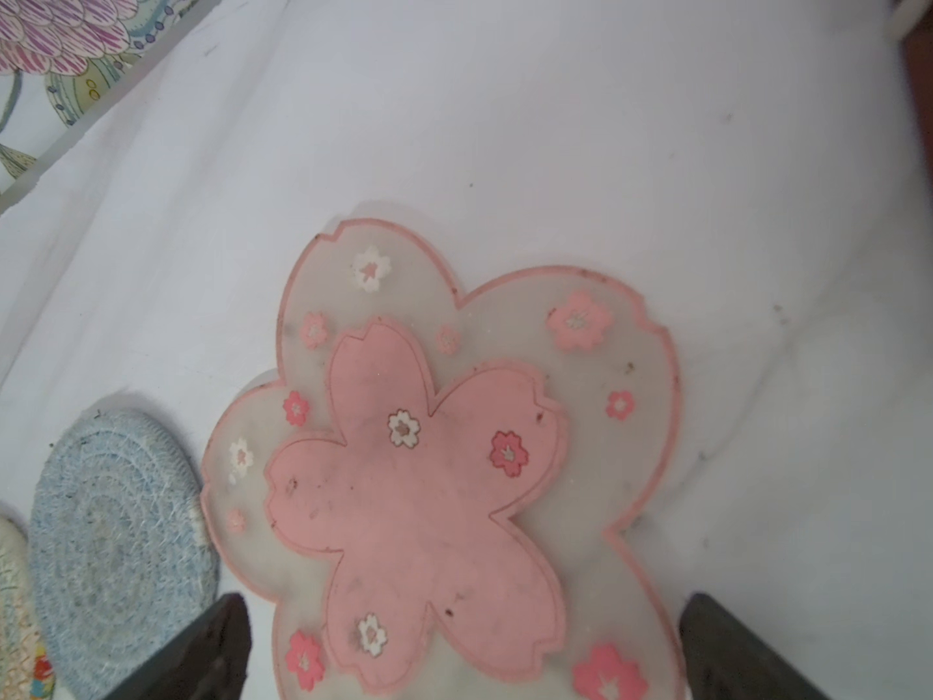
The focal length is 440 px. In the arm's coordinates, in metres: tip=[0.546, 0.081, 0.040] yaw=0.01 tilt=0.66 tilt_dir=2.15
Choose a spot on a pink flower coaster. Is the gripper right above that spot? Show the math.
Pink flower coaster: at (430, 481)
Where the gripper would land: (487, 581)
Gap right in the image ~ -0.017 m
Gap up in the image ~ 0.023 m
Image right, in the arm's axes = (cos(yaw), sin(yaw)) = (cos(0.01), sin(0.01)) = (1.000, 0.010)
Image up, in the arm's axes = (-sin(yaw), cos(yaw)) = (-0.010, 1.000)
Move = gap right * image right + gap up * image up = -0.017 * (1.000, 0.010) + 0.023 * (-0.010, 1.000) = (-0.017, 0.023) m
Goal = tip + move = (0.546, 0.081) + (-0.017, 0.023) = (0.529, 0.104) m
Distance to move = sqrt((-0.017)**2 + 0.023**2) = 0.029 m
Lined up (within 0.02 m)? 0.029 >= 0.02, so no
